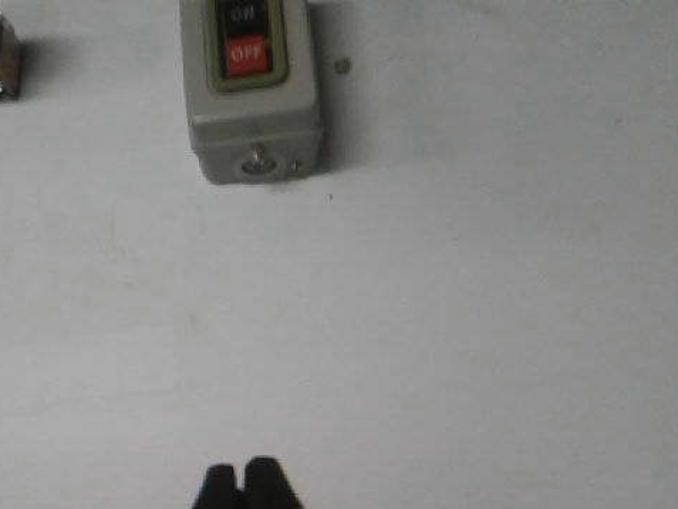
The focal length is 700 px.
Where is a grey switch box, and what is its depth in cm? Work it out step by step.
Pixel: (252, 103)
Edge pixels: (184, 93), (315, 86)
Apparent size = √((315 - 184)² + (93 - 86)²) = 131 px
True size ≈ 5.7 cm
Distance = focal length · true size / apparent size = 700 · 5.7 / 131 = 30.5 cm
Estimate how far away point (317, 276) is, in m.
0.323
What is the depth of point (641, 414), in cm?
28.5
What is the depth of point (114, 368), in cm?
31.7
